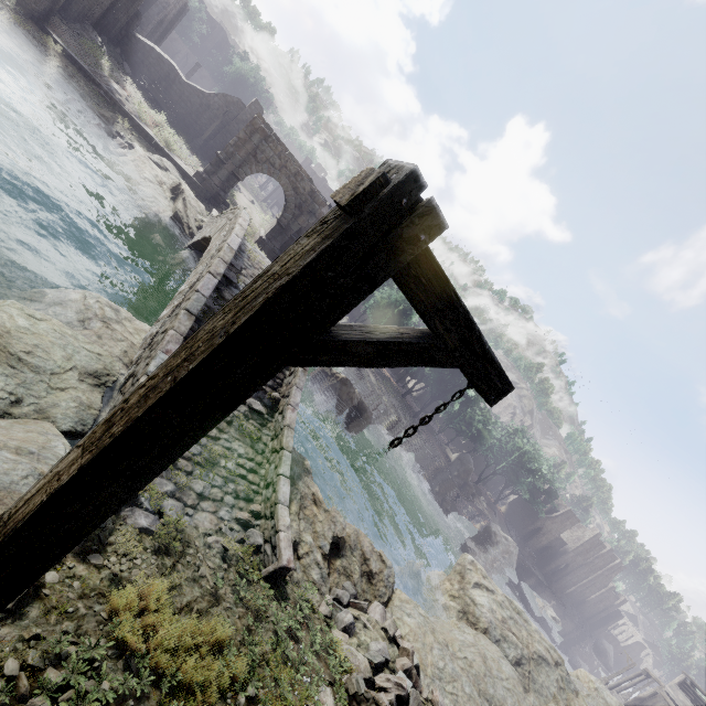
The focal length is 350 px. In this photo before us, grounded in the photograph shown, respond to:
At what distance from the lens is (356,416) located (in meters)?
24.4

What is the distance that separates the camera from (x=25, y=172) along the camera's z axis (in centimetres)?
1265

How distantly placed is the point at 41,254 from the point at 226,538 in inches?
393

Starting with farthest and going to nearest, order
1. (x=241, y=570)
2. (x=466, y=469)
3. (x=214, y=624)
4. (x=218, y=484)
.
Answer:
1. (x=466, y=469)
2. (x=218, y=484)
3. (x=241, y=570)
4. (x=214, y=624)

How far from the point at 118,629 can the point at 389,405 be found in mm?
34080

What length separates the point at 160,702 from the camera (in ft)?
12.8

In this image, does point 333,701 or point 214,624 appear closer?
point 214,624

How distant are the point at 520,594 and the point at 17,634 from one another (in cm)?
5165

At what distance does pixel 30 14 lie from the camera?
17859mm

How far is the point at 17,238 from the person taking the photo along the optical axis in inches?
391

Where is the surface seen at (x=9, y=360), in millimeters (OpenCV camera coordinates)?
(-5449, 114, 5598)

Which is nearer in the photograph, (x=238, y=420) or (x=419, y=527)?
(x=238, y=420)

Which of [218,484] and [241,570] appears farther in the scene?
[218,484]

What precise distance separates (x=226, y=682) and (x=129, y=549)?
2132mm

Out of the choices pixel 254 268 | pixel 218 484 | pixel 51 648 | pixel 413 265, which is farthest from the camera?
pixel 254 268

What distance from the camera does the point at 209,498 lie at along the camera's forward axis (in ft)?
24.1

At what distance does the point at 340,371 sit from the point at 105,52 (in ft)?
85.0

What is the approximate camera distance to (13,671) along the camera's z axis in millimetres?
3148

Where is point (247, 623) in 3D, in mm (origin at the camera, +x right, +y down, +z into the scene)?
(-1708, 4390, 5723)

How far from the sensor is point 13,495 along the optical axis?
4.20 metres

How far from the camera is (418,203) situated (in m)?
1.44

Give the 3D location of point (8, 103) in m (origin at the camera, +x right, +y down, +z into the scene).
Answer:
(-14.24, -10.32, 14.59)

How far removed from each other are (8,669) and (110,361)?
588 cm
